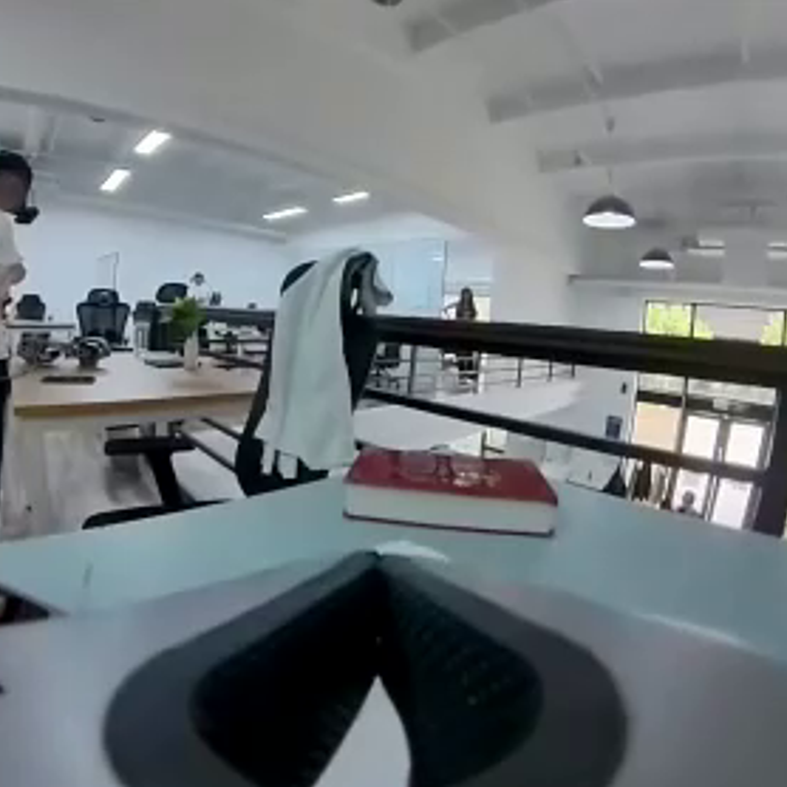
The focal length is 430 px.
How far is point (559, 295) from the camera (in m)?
6.167
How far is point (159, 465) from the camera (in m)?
1.123
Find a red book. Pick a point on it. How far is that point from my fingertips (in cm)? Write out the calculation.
Where the fingertips would meet: pixel (367, 553), depth ≈ 10.7 cm
Red book: pixel (451, 493), depth ≈ 51.3 cm
Ahead = object depth − fingertip depth = 51.3 − 10.7 = 40.6 cm
Right of the fingertips ≈ 7.9 cm
Down from the fingertips ≈ 12.4 cm
Total distance = √(ahead² + right² + down²) = √(40.6² + 7.9² + 12.4²) = 43.2 cm
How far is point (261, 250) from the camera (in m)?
6.177
